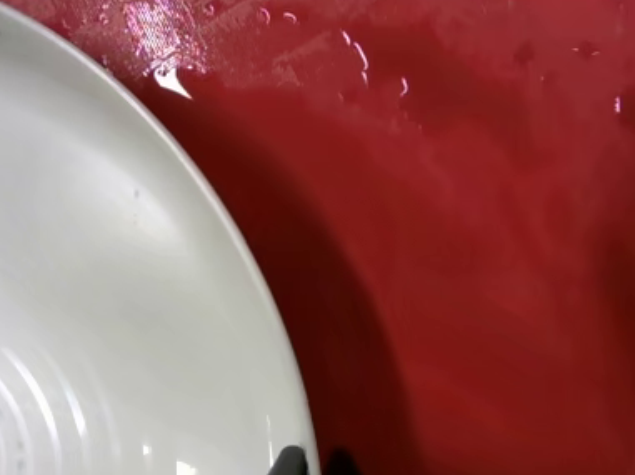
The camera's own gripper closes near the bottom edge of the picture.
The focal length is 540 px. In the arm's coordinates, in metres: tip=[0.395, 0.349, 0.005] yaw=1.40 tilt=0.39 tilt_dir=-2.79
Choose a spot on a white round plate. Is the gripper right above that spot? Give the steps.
White round plate: pixel (5, 342)
Spot straight below the gripper: (324, 449)
Gap right in the picture ~ -0.066 m
Gap up in the picture ~ 0.018 m
Picture right, in the arm's axes = (cos(yaw), sin(yaw)) = (cos(1.40), sin(1.40)) = (0.170, 0.985)
Picture up, in the arm's axes = (-sin(yaw), cos(yaw)) = (-0.985, 0.170)
Move = gap right * picture right + gap up * picture up = -0.066 * (0.170, 0.985) + 0.018 * (-0.985, 0.170) = (-0.029, -0.062) m
Target = tip + move = (0.395, 0.349) + (-0.029, -0.062) = (0.366, 0.287) m
Length of the move = sqrt((-0.029)**2 + (-0.062)**2) = 0.068 m
Lined up (within 0.02 m)? 0.068 >= 0.02, so no
